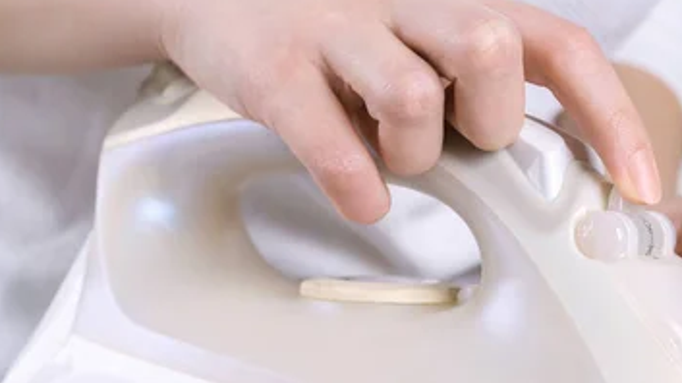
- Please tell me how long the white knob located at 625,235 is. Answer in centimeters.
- I'd say 2.9 centimeters.
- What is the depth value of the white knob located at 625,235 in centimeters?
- About 63.5 centimeters.
